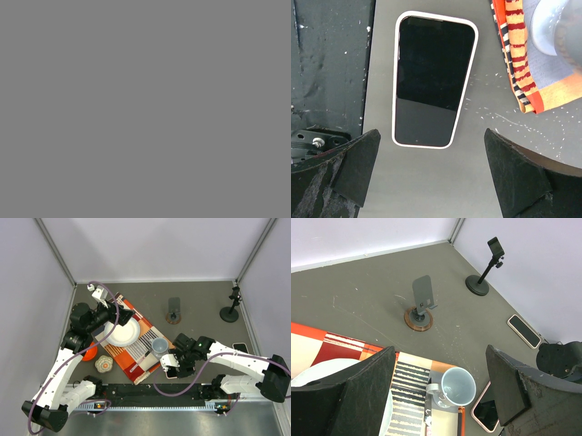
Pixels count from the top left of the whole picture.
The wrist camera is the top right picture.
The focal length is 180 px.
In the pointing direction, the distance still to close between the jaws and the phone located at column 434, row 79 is six centimetres.
